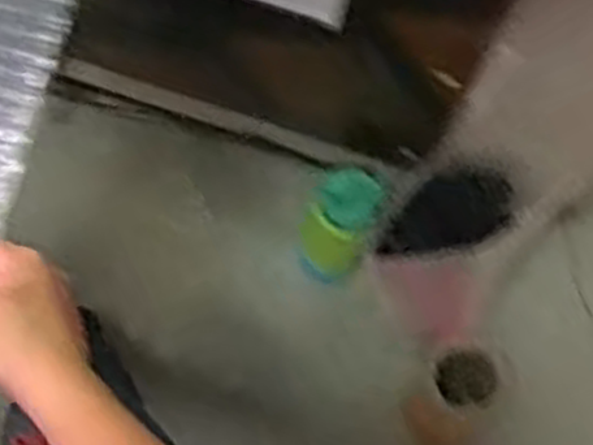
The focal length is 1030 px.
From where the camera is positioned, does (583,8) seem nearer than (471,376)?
Yes

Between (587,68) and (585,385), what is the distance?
1.520 feet

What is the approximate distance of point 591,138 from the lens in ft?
3.41

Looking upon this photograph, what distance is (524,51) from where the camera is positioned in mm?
984

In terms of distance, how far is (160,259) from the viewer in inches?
52.74

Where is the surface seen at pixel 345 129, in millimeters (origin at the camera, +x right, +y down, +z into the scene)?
(55, -106, 1174)

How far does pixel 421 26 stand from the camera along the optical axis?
102.7 cm

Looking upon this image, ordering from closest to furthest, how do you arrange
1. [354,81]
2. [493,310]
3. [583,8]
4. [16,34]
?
1. [16,34]
2. [583,8]
3. [354,81]
4. [493,310]

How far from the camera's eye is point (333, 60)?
1120 millimetres

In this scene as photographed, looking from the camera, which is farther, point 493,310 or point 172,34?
point 493,310

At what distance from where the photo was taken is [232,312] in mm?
1330

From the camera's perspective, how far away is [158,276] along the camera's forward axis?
1334 millimetres

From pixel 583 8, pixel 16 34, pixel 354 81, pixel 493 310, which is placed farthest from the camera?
pixel 493 310

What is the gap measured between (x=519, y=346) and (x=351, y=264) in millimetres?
228

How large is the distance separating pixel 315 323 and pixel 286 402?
107mm

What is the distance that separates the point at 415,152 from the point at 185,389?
1.430 ft

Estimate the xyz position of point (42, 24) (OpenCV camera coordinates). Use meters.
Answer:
(-0.140, -0.110, 0.555)

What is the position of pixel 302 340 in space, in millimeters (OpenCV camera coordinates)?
(7, 151, 1329)

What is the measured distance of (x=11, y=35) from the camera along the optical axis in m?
0.56

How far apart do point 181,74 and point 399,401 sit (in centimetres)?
49.0

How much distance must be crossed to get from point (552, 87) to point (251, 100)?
1.197ft

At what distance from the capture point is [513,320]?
130.6cm

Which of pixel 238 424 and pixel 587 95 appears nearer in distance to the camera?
pixel 587 95
